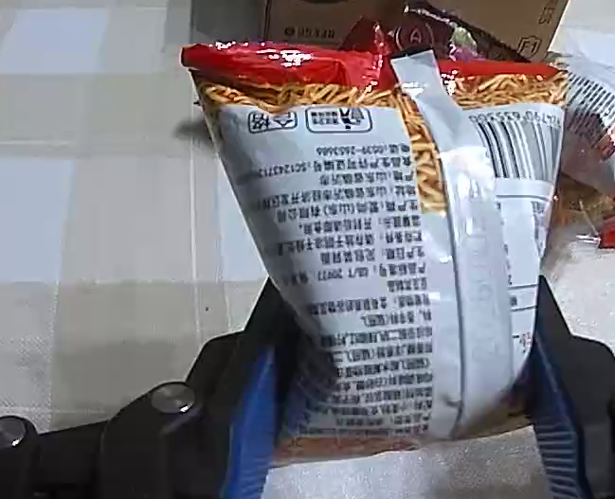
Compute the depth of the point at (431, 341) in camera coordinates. 95 mm
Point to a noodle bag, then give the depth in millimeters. (397, 205), 92 mm
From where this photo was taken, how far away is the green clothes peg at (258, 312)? I can't spot any green clothes peg.
